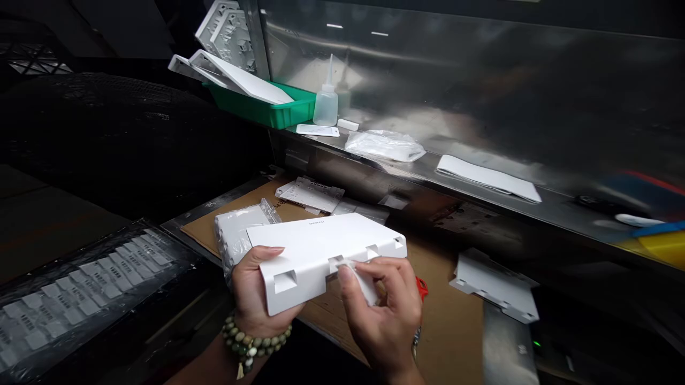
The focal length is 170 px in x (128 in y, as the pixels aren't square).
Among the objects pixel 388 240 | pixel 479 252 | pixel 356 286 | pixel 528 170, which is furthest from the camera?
pixel 479 252

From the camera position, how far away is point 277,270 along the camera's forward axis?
177 millimetres

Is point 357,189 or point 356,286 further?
point 357,189

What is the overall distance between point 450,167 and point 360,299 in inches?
15.21

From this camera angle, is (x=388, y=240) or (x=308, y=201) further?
(x=308, y=201)

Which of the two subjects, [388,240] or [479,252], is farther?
[479,252]

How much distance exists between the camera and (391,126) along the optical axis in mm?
432

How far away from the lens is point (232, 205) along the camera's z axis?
66.4 centimetres

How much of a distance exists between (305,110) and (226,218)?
19.67 inches

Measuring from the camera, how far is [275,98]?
37.6 cm

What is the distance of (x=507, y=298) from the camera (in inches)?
20.19

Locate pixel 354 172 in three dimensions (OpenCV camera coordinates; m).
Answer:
(0.069, -0.138, 0.814)

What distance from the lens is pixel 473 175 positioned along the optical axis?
0.37 m

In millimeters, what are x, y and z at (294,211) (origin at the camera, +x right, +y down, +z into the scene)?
(-182, 93, 672)

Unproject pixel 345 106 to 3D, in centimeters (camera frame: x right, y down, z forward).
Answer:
(1.6, -33.3, 48.2)

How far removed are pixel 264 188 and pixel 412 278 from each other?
2.382ft

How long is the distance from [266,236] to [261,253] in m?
0.07

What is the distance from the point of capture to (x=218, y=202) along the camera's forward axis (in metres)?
0.68

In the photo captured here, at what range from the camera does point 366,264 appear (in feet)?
0.59

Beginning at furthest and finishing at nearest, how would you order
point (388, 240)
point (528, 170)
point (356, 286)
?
point (528, 170), point (388, 240), point (356, 286)

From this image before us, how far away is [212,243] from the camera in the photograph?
54.9 cm

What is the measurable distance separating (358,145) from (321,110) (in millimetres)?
183

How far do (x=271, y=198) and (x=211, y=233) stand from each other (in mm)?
254
